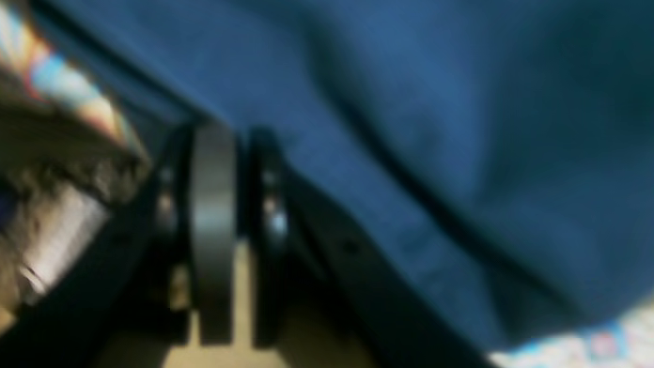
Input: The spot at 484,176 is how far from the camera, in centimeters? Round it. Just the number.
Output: 15
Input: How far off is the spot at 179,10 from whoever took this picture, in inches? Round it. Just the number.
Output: 5
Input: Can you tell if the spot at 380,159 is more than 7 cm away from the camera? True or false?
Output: True.
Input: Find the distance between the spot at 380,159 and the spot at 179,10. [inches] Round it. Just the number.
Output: 3
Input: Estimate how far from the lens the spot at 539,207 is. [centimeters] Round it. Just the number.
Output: 15
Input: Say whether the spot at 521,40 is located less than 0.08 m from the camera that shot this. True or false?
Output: False.
